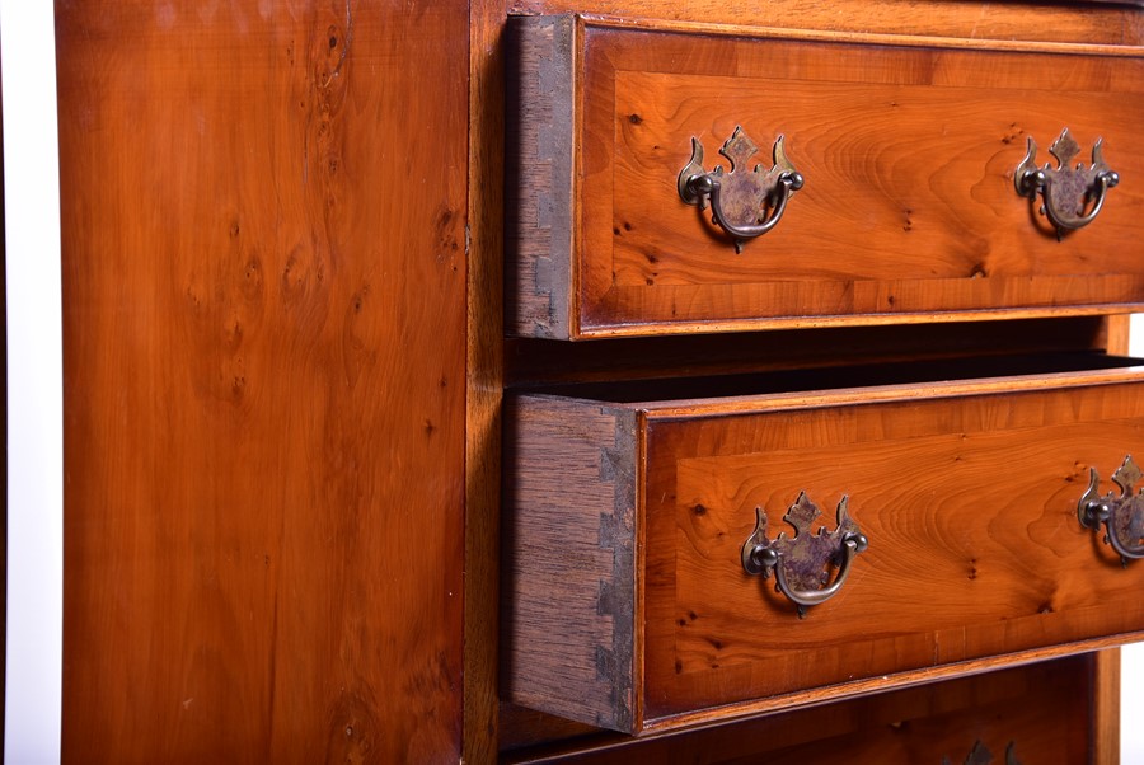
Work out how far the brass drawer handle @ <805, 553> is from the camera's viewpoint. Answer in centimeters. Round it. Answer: About 129 cm
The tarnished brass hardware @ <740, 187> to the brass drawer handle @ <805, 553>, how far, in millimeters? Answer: About 193 mm
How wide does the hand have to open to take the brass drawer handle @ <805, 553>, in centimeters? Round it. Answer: About 7 cm
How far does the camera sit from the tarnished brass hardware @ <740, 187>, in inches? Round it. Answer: About 51 in
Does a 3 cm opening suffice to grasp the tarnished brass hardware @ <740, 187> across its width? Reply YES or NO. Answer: NO
